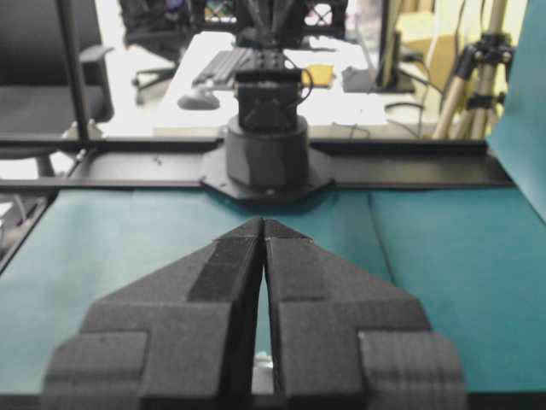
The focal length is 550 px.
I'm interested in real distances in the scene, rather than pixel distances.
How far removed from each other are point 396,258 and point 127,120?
2520 mm

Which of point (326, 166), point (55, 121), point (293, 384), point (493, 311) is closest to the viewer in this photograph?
point (293, 384)

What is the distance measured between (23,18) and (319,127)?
115.5 cm

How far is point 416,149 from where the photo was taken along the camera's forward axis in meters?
0.96

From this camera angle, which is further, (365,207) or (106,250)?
(365,207)

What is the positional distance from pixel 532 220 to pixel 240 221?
0.41 metres

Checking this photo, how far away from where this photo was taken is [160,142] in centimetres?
94.9

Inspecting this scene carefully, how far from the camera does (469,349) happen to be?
0.55m

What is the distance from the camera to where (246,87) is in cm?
72.6

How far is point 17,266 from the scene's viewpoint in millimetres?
654

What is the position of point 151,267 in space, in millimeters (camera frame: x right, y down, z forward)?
(-140, 64, 658)

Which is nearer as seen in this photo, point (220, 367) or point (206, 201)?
point (220, 367)

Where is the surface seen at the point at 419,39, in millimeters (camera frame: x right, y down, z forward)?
(583, -676, 2159)

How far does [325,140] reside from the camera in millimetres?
962

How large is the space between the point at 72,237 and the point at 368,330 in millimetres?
687

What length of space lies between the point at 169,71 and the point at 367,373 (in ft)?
11.88

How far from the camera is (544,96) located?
2.445 feet

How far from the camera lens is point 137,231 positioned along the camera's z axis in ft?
2.39

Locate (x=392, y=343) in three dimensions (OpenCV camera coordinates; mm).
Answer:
(17, 18, 78)

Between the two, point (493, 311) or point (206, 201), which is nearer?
point (493, 311)

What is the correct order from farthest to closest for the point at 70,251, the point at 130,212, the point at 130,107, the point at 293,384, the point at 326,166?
the point at 130,107 → the point at 326,166 → the point at 130,212 → the point at 70,251 → the point at 293,384

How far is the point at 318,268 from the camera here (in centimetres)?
10.7
